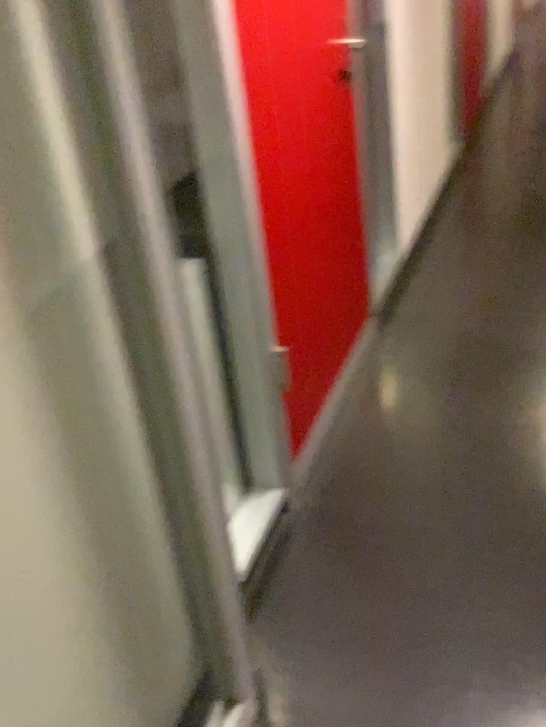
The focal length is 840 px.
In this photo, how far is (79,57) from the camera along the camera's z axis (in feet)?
3.84

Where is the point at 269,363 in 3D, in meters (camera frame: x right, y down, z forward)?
(-0.01, 0.00, 2.04)

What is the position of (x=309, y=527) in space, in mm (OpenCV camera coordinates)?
(95, 435, 2231)

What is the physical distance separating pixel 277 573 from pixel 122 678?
0.72 metres

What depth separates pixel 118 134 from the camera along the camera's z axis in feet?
3.81

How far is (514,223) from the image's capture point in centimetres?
391

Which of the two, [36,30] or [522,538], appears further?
[522,538]

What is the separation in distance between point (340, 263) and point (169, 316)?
1204mm

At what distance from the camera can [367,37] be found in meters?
2.51

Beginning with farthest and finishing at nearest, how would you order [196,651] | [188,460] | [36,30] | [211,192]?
[211,192]
[196,651]
[188,460]
[36,30]

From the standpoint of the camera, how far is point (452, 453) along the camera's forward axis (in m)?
2.43

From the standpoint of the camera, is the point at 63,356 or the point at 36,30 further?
the point at 63,356

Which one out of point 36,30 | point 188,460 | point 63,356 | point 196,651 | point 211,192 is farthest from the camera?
point 211,192

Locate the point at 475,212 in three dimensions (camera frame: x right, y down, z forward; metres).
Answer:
(1.00, -0.75, 4.11)

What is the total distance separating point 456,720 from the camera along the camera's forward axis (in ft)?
5.45

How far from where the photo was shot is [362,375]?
286 cm

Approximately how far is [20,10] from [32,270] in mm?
326

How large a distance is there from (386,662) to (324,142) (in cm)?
130

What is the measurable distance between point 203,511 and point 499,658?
30.5 inches

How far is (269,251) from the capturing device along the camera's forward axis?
1.93m

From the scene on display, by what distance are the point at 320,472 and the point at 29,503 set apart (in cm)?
135

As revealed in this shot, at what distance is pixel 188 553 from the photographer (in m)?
1.58

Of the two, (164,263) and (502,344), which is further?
(502,344)
